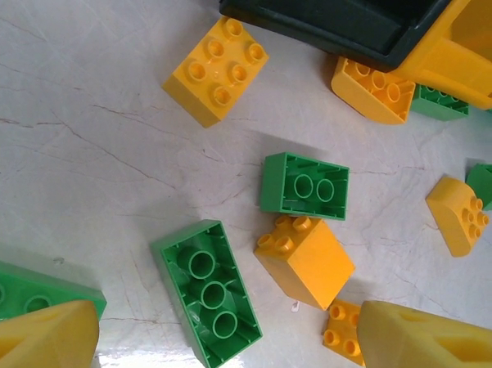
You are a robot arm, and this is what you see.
<question>Counting the long green brick at pixel (209, 295) and the orange brick at pixel (305, 258), how many lie further right in the image than the orange brick at pixel (305, 258): none or one?</question>
<answer>none</answer>
<question>If I drag the orange brick at pixel (305, 258) straight toward the long green brick at pixel (209, 295), which way does it move in the image, left or right?</question>
<answer>left</answer>
